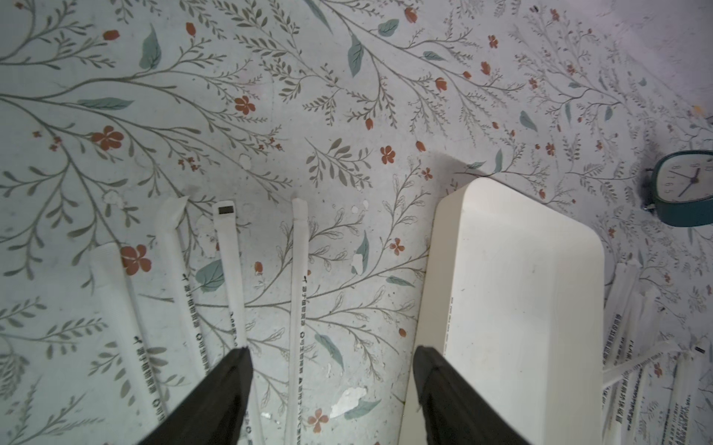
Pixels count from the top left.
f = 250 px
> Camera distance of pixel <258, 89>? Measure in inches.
I'd say 7.7 in.
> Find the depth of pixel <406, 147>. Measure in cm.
It's about 23.7 cm away.
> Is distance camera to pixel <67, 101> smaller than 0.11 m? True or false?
false
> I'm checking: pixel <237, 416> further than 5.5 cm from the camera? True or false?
true
